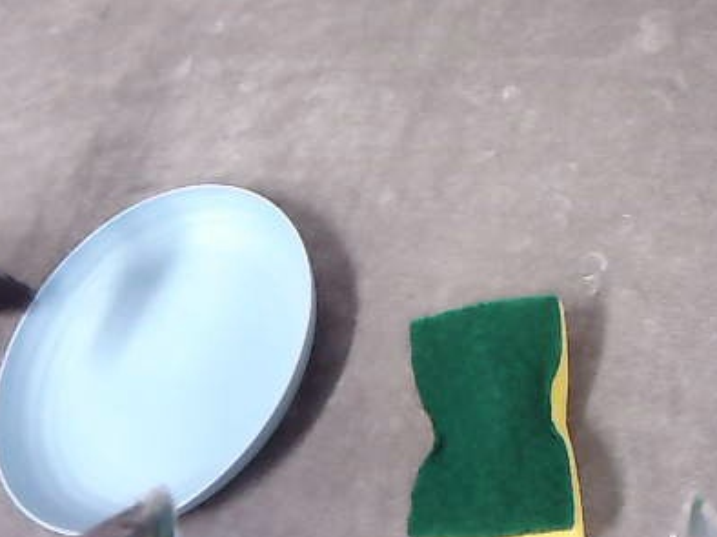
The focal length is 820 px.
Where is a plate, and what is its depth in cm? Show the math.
Position in the image: (153, 364)
Edges: (22, 508), (284, 217)
Apparent size = √((284 − 22)² + (508 − 217)²) = 392 px
Actual size ≈ 20.3 cm
Depth = focal length × actual size / apparent size = 820 × 20.3 / 392 = 42.5 cm
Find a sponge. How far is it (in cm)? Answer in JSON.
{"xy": [497, 486], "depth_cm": 31.2}
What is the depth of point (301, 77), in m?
0.515
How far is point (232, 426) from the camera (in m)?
0.409
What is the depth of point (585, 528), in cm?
32.7
